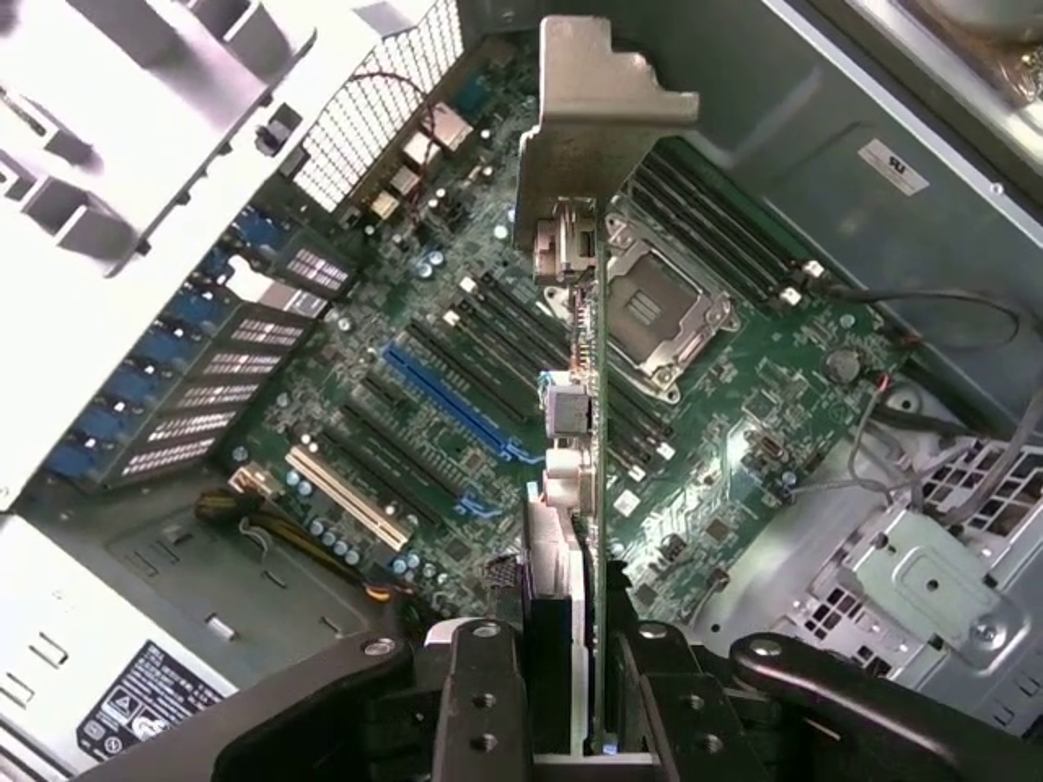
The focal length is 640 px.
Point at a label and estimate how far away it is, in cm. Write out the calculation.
Position in the image: (874, 153)
Edges: (866, 145), (919, 190)
Span in pixels = sqrt((919 - 866)^2 + (190 - 145)^2) = 70 px
Actual span: about 3.1 cm
Depth = focal length * actual span / span in pixels = 640 * 3.1 / 70 = 28.3 cm
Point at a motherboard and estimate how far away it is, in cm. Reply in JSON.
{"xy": [396, 439], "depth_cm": 37.8}
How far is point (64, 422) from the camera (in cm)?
23.5
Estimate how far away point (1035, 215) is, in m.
0.238
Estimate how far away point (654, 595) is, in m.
0.388
